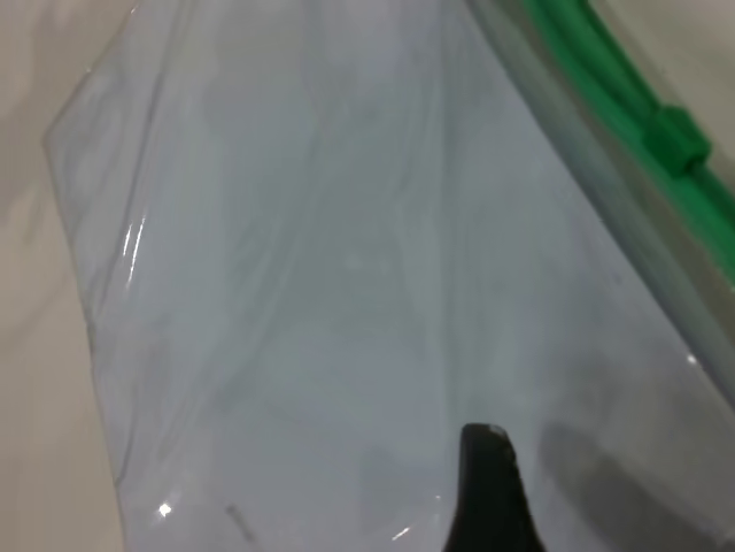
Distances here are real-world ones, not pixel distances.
The vector from the point at 613,428 to the point at 261,531 has a length of 5 inches.
Of the point at 204,455 and the point at 733,382, the one nearer the lens is the point at 733,382.
The z-distance from the camera to the point at 193,276 is 11 inches.
